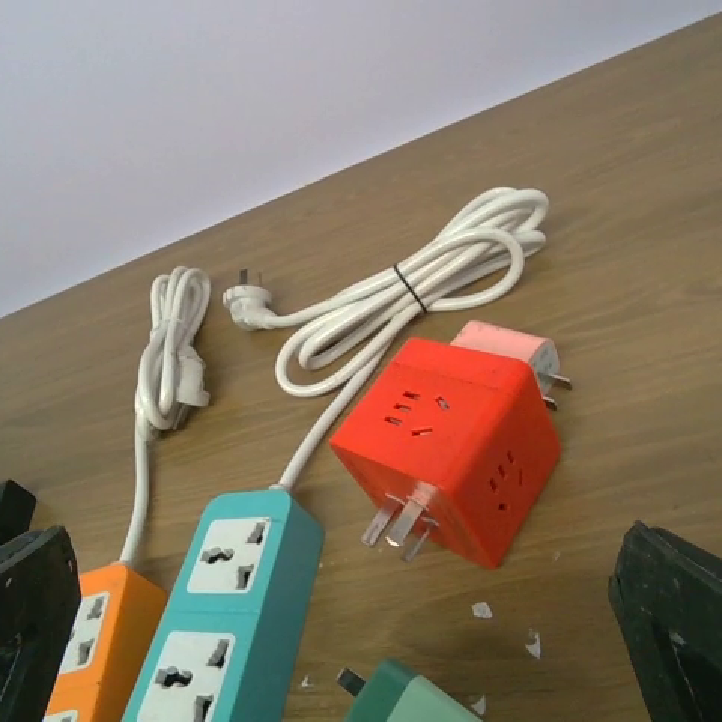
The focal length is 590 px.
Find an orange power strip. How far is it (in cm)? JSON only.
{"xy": [119, 615], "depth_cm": 25.5}
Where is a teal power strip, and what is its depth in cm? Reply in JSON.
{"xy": [218, 665], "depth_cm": 22.0}
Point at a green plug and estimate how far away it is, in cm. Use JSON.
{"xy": [396, 695], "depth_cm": 16.9}
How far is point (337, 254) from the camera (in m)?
0.45
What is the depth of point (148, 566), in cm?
31.0
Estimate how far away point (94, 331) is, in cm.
55.3
